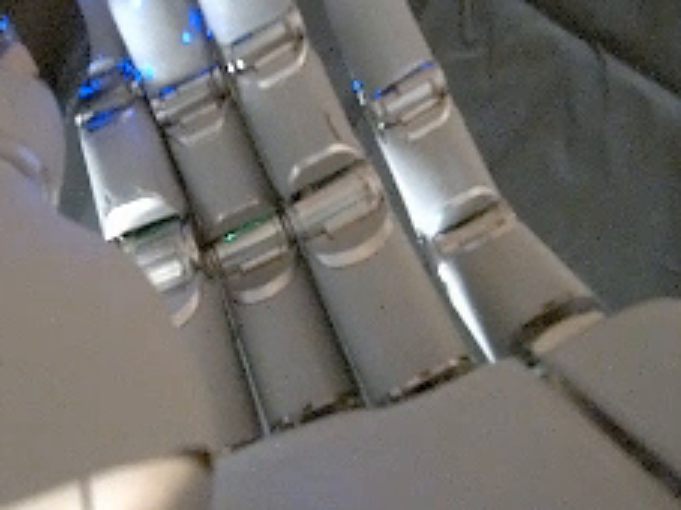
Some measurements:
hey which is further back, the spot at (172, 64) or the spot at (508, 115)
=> the spot at (508, 115)
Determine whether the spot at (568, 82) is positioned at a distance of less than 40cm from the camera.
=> nope
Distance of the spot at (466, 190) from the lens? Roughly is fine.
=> 12cm
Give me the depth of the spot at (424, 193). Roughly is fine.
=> 13cm
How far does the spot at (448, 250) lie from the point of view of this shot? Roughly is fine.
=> 12cm
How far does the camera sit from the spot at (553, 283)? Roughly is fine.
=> 11cm
